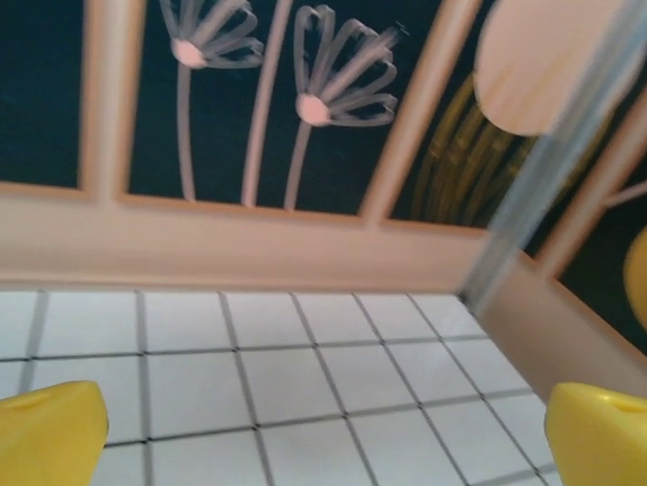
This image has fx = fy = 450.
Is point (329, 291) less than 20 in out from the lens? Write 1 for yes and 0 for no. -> 0
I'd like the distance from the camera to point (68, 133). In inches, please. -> 17.4 in
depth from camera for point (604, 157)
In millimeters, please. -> 617 mm
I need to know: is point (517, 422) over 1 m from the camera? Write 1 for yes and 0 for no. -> 0
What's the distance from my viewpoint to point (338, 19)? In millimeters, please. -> 468 mm
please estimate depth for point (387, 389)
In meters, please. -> 0.527 m
